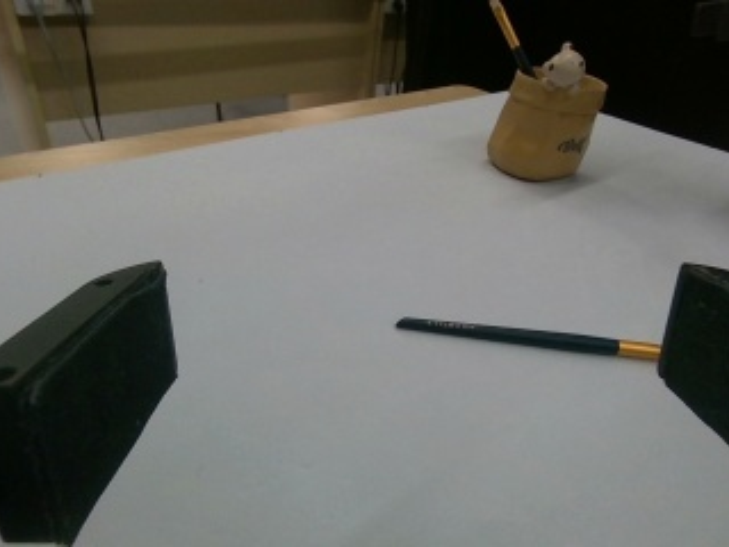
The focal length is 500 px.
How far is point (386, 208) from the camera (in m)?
0.35
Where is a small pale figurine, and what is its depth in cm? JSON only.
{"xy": [563, 69], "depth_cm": 36.0}
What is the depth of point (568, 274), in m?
0.30
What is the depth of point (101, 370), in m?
0.07
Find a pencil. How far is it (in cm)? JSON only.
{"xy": [541, 338], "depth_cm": 24.4}
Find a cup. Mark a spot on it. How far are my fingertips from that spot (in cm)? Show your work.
Where the fingertips would meet: pixel (407, 282), depth ≈ 11.2 cm
Cup: pixel (547, 117), depth ≈ 38.6 cm
Forward = object depth − fingertip depth = 38.6 − 11.2 = 27.4 cm
Right of the fingertips ≈ 13.4 cm
Down from the fingertips ≈ -12.4 cm
Distance = √(forward² + right² + down²) = √(27.4² + 13.4² + (-12.4)²) = 32.9 cm
